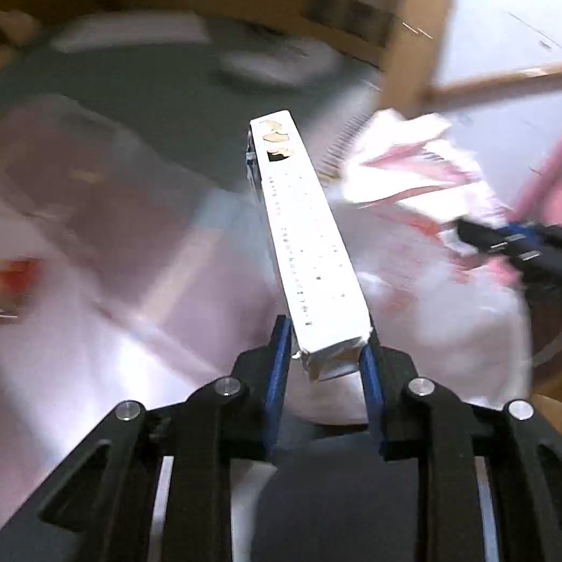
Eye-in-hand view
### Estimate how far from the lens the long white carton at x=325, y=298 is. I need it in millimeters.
107 millimeters from the camera.

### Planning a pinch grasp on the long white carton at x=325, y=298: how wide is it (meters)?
I'd estimate 0.025 meters.

